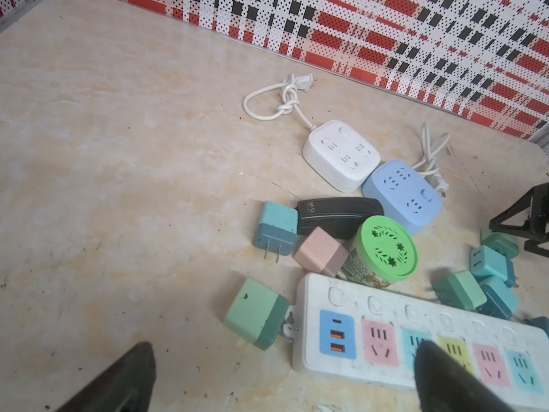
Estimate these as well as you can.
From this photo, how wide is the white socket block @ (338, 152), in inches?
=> 3.8 in
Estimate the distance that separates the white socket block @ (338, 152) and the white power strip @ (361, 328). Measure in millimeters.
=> 220 mm
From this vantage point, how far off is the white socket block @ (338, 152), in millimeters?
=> 376 mm
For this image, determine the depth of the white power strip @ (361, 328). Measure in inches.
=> 9.6 in
